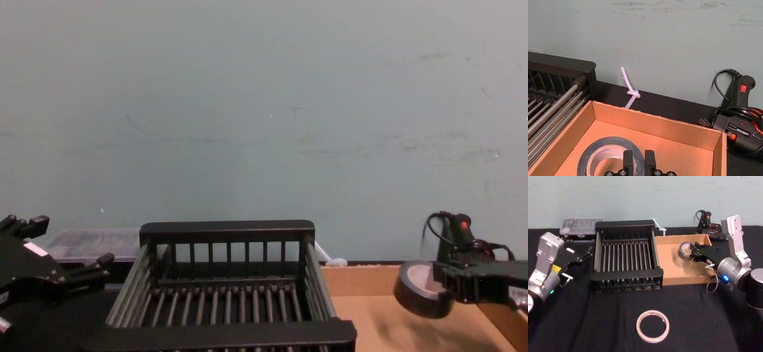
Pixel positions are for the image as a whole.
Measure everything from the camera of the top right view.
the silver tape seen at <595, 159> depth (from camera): 18.2 centimeters
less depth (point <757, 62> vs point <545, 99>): point <757, 62>
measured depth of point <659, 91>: 39.7 centimeters
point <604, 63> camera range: 40.3 centimeters
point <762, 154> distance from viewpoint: 25.1 centimeters
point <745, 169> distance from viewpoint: 25.9 centimeters
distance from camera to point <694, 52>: 32.7 centimeters
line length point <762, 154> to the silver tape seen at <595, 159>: 20.7 centimeters
